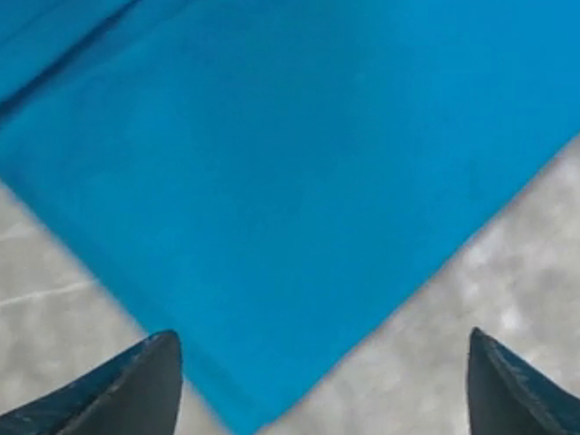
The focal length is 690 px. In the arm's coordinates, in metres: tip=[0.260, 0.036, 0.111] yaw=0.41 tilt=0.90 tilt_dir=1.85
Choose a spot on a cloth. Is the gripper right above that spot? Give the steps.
Cloth: pixel (262, 75)
Where the gripper would land: (285, 319)
Gap right in the image ≈ -0.009 m
Gap up in the image ≈ 0.089 m
Image right, in the arm's axes = (cos(yaw), sin(yaw)) = (cos(0.41), sin(0.41)) = (0.917, 0.399)
Image up, in the arm's axes = (-sin(yaw), cos(yaw)) = (-0.399, 0.917)
Move = gap right × image right + gap up × image up = -0.009 × (0.917, 0.399) + 0.089 × (-0.399, 0.917) = (-0.044, 0.078) m
Target = tip + move = (0.260, 0.036) + (-0.044, 0.078) = (0.216, 0.114) m
Length of the move = √((-0.044)² + 0.078²) = 0.090 m
Lined up (within 0.02 m)? 0.090 ≥ 0.02, so no
